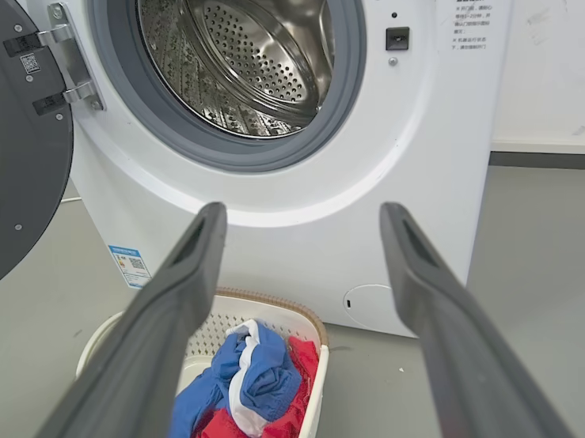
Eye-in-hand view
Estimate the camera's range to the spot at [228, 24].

I'd estimate 30.9 inches.

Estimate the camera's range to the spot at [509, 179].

I'd estimate 38.1 inches.

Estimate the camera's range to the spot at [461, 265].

I'd estimate 19.7 inches.

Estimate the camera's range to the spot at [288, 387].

I'd estimate 19.2 inches.

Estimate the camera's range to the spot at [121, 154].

I'd estimate 22.7 inches.

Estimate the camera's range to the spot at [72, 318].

I'd estimate 31.3 inches.

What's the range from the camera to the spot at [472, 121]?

Its depth is about 15.0 inches.

